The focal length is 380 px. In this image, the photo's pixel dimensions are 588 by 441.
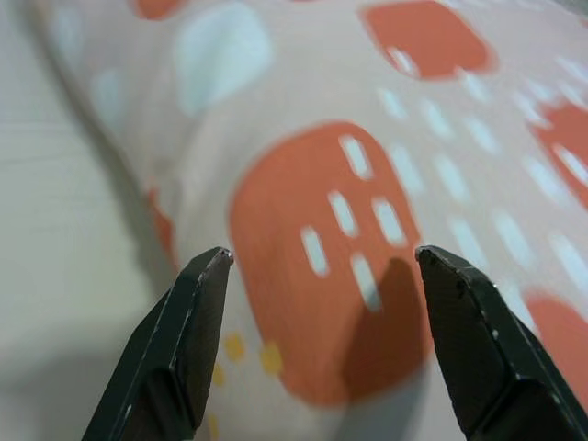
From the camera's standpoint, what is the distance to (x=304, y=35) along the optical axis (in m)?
0.158

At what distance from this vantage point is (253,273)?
124 millimetres

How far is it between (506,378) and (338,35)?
0.464 feet

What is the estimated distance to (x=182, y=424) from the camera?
7.6 cm

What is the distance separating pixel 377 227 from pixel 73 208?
0.236m

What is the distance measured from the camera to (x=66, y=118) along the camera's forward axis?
0.307 metres

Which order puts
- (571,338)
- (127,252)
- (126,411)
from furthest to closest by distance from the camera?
1. (127,252)
2. (571,338)
3. (126,411)

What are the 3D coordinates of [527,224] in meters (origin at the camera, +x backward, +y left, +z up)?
(-0.129, -0.078, -0.001)

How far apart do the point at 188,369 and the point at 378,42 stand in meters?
0.147

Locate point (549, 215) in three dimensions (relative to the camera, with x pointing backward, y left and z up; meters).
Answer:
(-0.132, -0.087, 0.002)

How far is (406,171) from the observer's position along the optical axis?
133mm

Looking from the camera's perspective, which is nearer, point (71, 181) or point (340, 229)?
point (340, 229)

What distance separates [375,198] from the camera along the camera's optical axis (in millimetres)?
125

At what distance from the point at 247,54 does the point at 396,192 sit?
3.36 inches

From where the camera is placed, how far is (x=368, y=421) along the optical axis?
10.4cm

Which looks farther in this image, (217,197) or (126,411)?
(217,197)

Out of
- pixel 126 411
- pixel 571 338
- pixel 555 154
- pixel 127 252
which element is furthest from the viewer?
pixel 127 252

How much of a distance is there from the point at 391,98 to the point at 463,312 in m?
0.093

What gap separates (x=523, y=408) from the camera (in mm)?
69

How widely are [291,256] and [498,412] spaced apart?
0.069 m

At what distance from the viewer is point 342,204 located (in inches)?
4.95

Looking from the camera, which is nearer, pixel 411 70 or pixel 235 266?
pixel 235 266

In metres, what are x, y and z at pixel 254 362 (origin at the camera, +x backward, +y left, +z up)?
(-0.116, 0.013, -0.043)
